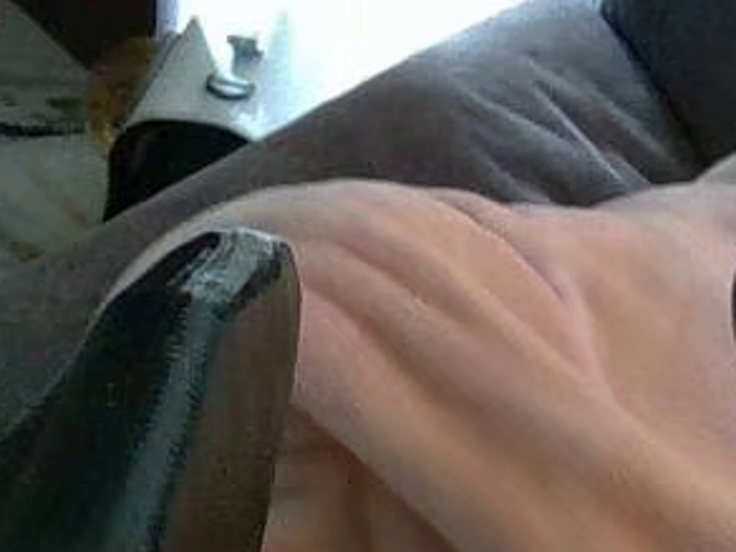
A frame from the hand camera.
Q1. Does the surface at 454,359 fall at a range of less than 200 millimetres from the camera? Answer yes or no.
A1. Yes

Q2. Which of the surface at 339,46 and the surface at 172,414 is the camera farther from?
A2. The surface at 339,46

Q3. What is the depth value of the surface at 361,449? Roughly is fine.
A3. Roughly 124 millimetres

Q4. What is the depth value of the surface at 301,34? Roughly is fine.
A4. Roughly 1074 millimetres

Q5. Given the surface at 533,487 and the surface at 26,240, return the one closer to the camera.
A5. The surface at 533,487

